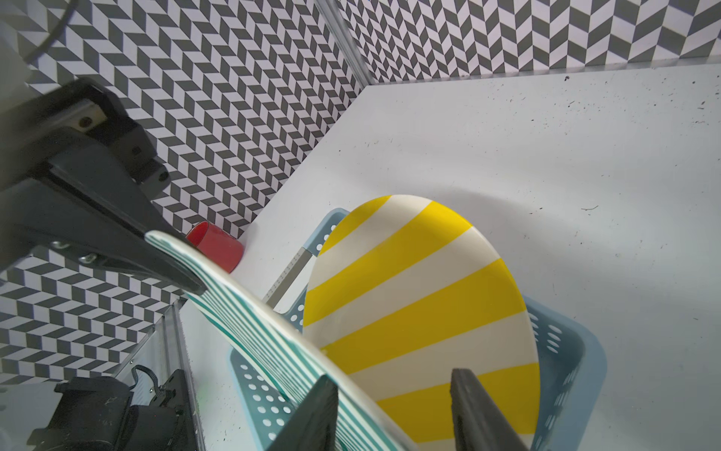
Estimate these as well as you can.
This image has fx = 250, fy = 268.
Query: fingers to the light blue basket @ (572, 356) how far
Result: ~19 centimetres
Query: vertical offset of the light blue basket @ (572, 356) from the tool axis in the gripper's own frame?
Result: 8 centimetres down
